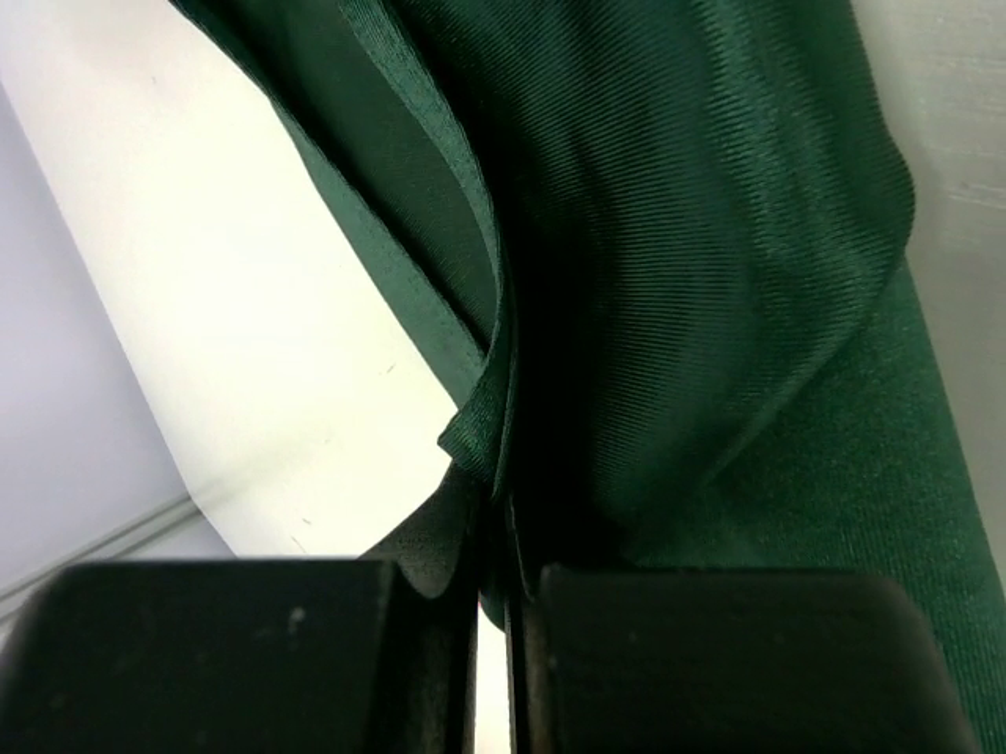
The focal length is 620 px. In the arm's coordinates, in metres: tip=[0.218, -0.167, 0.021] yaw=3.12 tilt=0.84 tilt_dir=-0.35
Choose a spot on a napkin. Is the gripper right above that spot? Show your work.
Napkin: pixel (708, 236)
Where the gripper would land: (498, 451)
Offset right in the image ≈ 0.043 m
Offset up in the image ≈ 0.069 m
Image right, in the arm's axes = (cos(yaw), sin(yaw)) = (cos(3.12), sin(3.12)) = (-1.000, 0.022)
Image up, in the arm's axes = (-sin(yaw), cos(yaw)) = (-0.022, -1.000)
Move = offset right × image right + offset up × image up = 0.043 × (-1.000, 0.022) + 0.069 × (-0.022, -1.000) = (-0.045, -0.068) m
Goal = tip + move = (0.218, -0.167) + (-0.045, -0.068) = (0.173, -0.235) m
Distance to move = √((-0.045)² + (-0.068)²) = 0.082 m
Lined up (within 0.02 m)? 0.082 ≥ 0.02, so no
